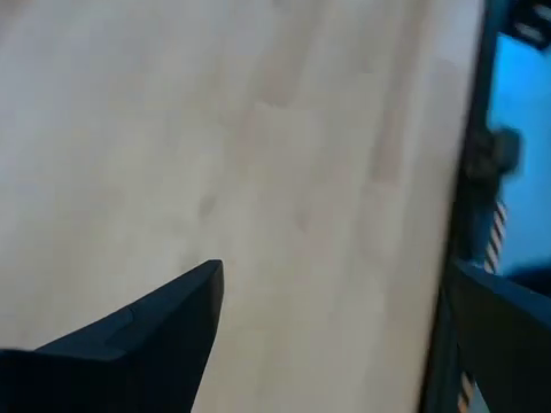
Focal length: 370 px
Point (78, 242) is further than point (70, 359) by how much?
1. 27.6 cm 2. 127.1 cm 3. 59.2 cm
1.

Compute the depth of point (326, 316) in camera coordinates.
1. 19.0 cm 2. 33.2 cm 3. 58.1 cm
2.

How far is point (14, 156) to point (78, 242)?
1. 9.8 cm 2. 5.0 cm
1.

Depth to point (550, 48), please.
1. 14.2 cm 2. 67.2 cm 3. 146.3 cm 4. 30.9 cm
2.

